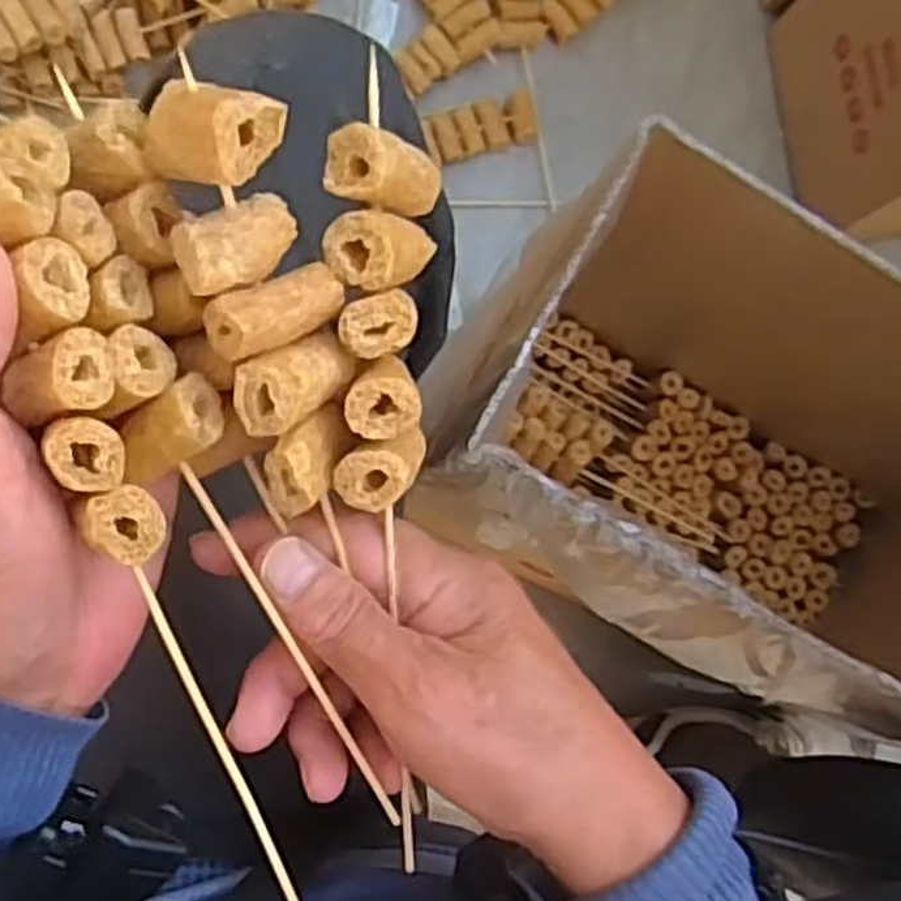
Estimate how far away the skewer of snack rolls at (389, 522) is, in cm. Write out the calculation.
Opposite edges: (369, 56), (415, 860)
Real size ≈ 22.8 cm
Size in the image = √((415 − 369)² + (860 − 56)²) = 805 px
Focal length ≈ 980 px
Distance from the camera = focal length × real size ÷ size in the image = 980 × 22.8 ÷ 805 = 27.8 cm
